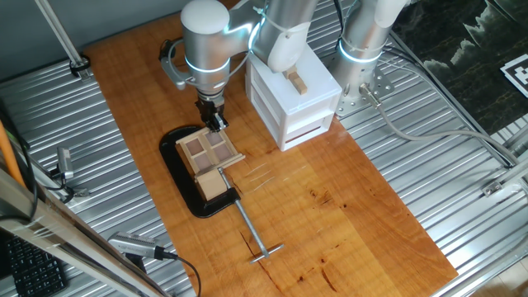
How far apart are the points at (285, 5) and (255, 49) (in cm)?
12.6
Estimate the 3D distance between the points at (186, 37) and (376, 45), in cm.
53.6
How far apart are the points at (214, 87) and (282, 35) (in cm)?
22.1
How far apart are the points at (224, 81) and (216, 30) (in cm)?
17.0
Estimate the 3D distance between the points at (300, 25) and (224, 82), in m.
0.244
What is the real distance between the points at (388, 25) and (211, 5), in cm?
49.9
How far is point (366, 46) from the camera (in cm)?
103.2
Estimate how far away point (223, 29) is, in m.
0.751
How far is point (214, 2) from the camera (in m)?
0.722
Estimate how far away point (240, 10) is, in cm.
77.8
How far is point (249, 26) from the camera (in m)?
0.782
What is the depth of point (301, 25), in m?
0.745
